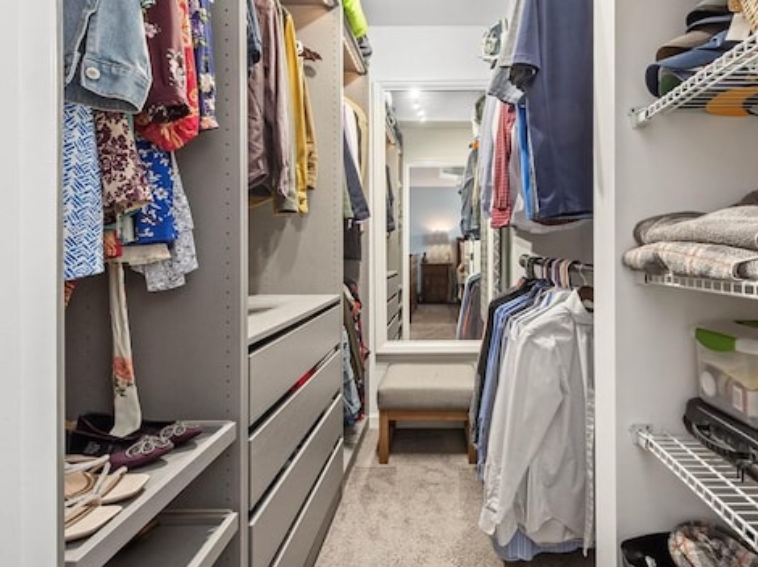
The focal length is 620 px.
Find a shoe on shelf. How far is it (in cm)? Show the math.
Location: (145, 427)
Endpoints: (78, 422), (199, 434)
Span in the image = √((199 − 78)² + (434 − 422)²) = 122 px
Actual span ≈ 27.2 cm
Depth = focal length × actual span / span in the image = 620 × 27.2 / 122 = 138.2 cm
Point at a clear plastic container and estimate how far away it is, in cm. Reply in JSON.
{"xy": [752, 368], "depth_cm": 124.7}
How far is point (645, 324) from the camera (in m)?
1.47
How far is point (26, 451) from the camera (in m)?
0.72
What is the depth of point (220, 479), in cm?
148.1
